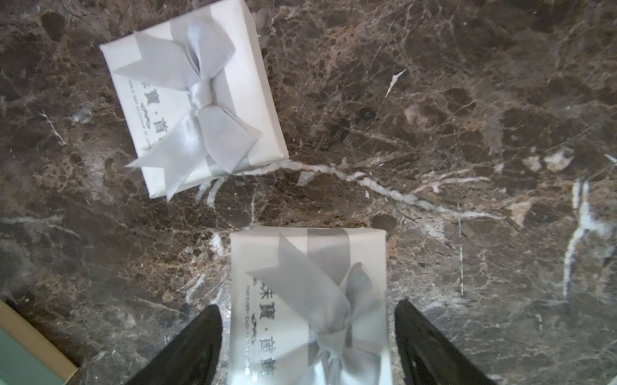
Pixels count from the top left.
sideways offset the white box located at x=241, y=87 vs gripper
A. right: 0.03 metres B. left: 0.03 metres
B
how do i move the hand so it points straight at the grey satin bow located at x=176, y=66, left/right and up/down
A. right: 0.06 metres, down: 0.09 metres B. left: 0.06 metres, down: 0.09 metres C. left: 0.06 metres, up: 0.09 metres D. right: 0.06 metres, up: 0.09 metres
C
Suppose you drive the end effector forward by 0.09 metres. Would you still come up short of the white box located at x=241, y=87?
A. No B. Yes
A
